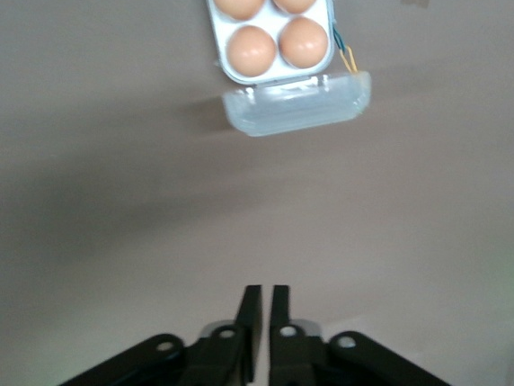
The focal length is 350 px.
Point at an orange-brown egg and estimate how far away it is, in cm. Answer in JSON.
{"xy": [302, 39], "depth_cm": 28.6}
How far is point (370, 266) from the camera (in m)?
0.469
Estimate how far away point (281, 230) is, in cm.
42.1
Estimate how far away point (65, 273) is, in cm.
39.2
